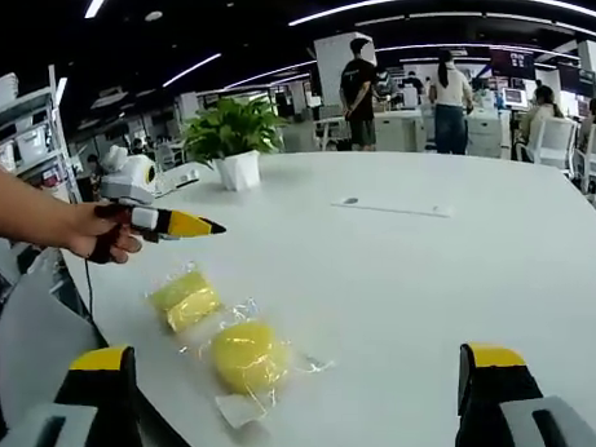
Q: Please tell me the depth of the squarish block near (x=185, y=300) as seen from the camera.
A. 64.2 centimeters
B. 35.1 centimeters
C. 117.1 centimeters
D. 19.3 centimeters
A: B
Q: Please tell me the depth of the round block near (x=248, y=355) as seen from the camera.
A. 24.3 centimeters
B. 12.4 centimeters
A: A
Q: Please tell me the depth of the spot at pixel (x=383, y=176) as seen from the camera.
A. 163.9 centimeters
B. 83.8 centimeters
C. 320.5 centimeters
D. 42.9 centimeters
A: B
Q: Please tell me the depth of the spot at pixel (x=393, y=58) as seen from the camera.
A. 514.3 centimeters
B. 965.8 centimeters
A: A
